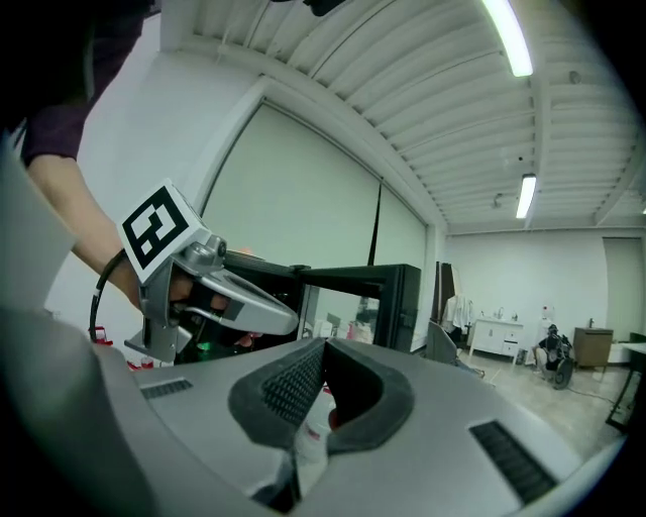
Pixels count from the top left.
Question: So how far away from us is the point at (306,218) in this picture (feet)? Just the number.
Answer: 4.2

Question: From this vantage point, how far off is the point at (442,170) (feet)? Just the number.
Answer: 5.7

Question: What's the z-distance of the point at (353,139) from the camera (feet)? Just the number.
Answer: 4.7

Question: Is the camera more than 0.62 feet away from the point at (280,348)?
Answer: No.

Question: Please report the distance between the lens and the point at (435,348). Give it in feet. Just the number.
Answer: 3.5

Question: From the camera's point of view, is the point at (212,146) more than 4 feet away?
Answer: No.

